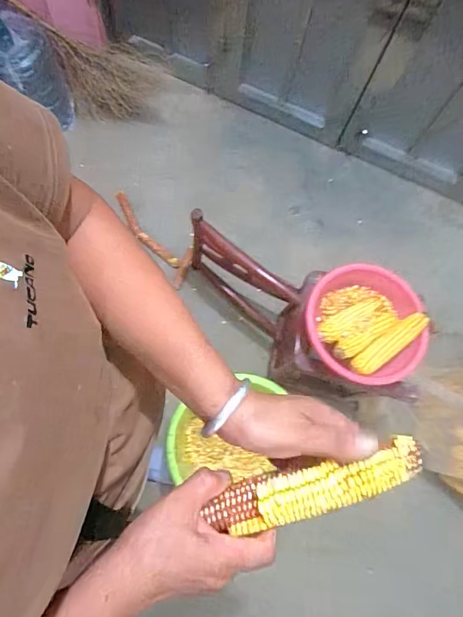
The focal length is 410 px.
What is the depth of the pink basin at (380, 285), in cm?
98.7
